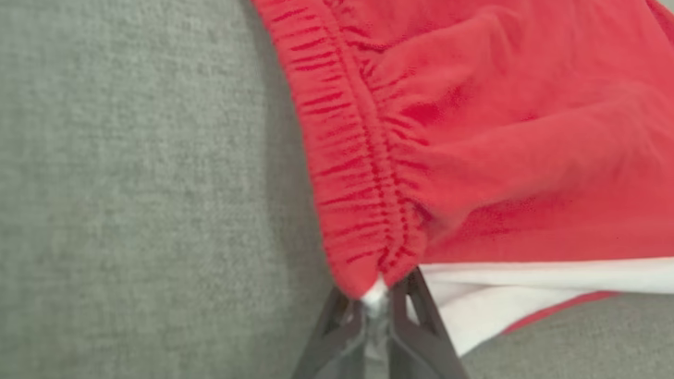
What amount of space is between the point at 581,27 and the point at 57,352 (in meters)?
0.196

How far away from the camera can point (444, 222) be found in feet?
0.353

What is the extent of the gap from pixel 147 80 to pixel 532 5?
13.0cm

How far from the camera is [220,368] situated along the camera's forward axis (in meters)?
0.085

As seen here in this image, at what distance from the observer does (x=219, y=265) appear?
9.1 centimetres

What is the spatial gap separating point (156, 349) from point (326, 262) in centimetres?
3.7

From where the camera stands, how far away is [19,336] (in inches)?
2.94

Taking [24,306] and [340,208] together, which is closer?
[24,306]

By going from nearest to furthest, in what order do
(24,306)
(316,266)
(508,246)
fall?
(24,306)
(316,266)
(508,246)

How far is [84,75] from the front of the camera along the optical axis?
94 mm

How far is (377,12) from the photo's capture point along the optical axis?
4.99 inches

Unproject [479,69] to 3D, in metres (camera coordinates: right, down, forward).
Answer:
(0.042, -0.035, 0.134)

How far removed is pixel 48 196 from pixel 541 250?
11.9 centimetres

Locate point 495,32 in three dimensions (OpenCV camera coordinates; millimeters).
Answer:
(49, -48, 140)

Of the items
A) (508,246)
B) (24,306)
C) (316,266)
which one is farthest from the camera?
(508,246)

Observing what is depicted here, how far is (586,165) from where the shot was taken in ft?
0.445

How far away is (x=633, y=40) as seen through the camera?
0.196 m

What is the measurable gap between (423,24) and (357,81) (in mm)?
36

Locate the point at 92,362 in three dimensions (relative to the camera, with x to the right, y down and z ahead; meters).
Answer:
(-0.041, 0.029, 0.077)

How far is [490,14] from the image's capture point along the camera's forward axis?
0.467 ft

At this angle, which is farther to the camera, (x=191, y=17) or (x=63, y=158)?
(x=191, y=17)

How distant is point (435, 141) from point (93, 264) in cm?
8.2
